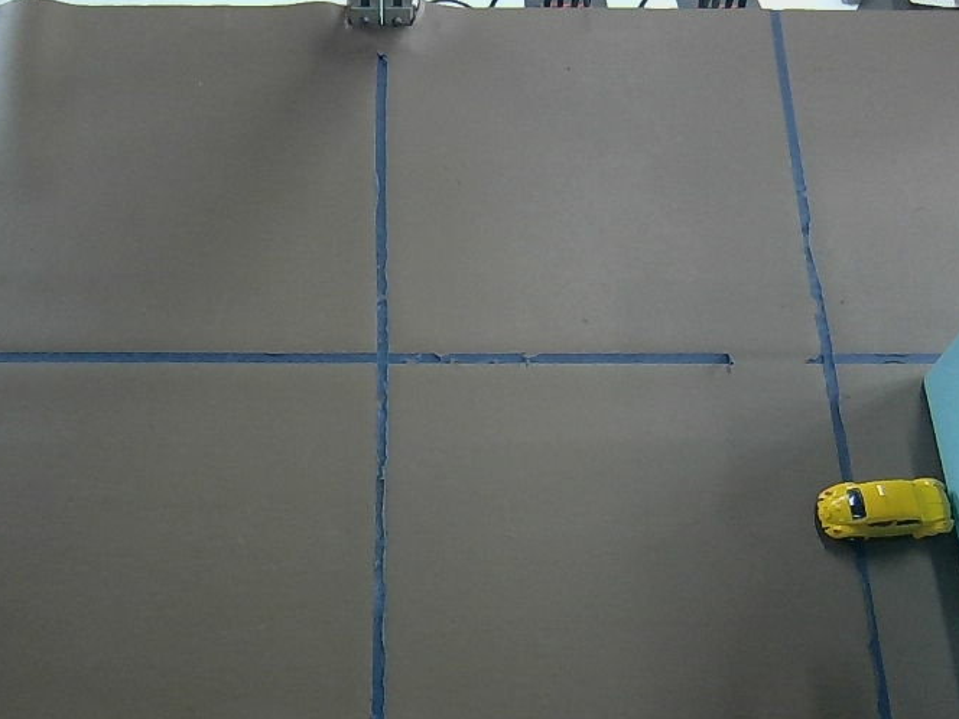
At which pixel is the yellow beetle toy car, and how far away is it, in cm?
(862, 508), 81.1 cm
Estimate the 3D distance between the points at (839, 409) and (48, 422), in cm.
68.9
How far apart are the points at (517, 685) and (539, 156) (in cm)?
51.1
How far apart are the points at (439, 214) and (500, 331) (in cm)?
13.6
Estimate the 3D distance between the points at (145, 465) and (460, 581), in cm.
28.4
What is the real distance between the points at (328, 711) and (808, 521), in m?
0.428
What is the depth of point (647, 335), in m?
0.908
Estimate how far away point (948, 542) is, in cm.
83.5
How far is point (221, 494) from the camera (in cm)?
85.2
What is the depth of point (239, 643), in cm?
80.8
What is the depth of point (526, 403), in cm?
88.7
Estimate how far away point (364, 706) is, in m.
0.790
